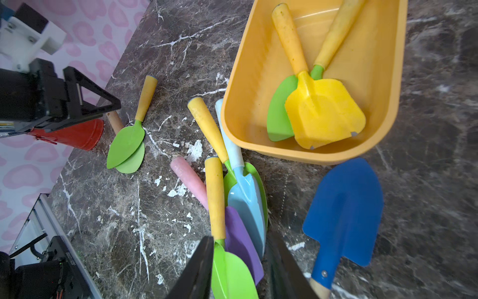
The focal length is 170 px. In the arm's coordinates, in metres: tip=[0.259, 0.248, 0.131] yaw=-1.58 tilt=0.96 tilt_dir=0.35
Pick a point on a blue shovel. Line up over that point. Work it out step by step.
Blue shovel: pixel (344, 215)
Going straight down, the gripper lands at: (283, 237)
Gap right in the picture: about 0.065 m
Gap up in the picture: about 0.022 m
Picture right, in the arm's axes = (cos(yaw), sin(yaw)) = (cos(-1.58), sin(-1.58)) = (-0.009, -1.000)
Picture up, in the arm's axes = (-sin(yaw), cos(yaw)) = (1.000, -0.009)
Move = gap right * picture right + gap up * picture up = 0.065 * (-0.009, -1.000) + 0.022 * (1.000, -0.009) = (0.021, -0.065) m
New position = tip + move = (0.259, 0.248) + (0.021, -0.065) = (0.280, 0.183) m
Distance to move = sqrt(0.021^2 + (-0.065)^2) = 0.068 m
Lined up already (within 0.02 m)? 0.068 >= 0.02, so no
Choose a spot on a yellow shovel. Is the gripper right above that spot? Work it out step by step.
Yellow shovel: pixel (326, 115)
Going straight down, the gripper lands at: (283, 237)
Gap right in the picture: about 0.066 m
Gap up in the picture: about 0.122 m
Picture right, in the arm's axes = (cos(yaw), sin(yaw)) = (cos(-1.58), sin(-1.58)) = (-0.009, -1.000)
Picture up, in the arm's axes = (-sin(yaw), cos(yaw)) = (1.000, -0.009)
Move = gap right * picture right + gap up * picture up = 0.066 * (-0.009, -1.000) + 0.122 * (1.000, -0.009) = (0.121, -0.067) m
New position = tip + move = (0.259, 0.248) + (0.121, -0.067) = (0.380, 0.181) m
Distance to move = sqrt(0.121^2 + (-0.067)^2) = 0.138 m
Lined up (within 0.02 m)? 0.138 >= 0.02, so no
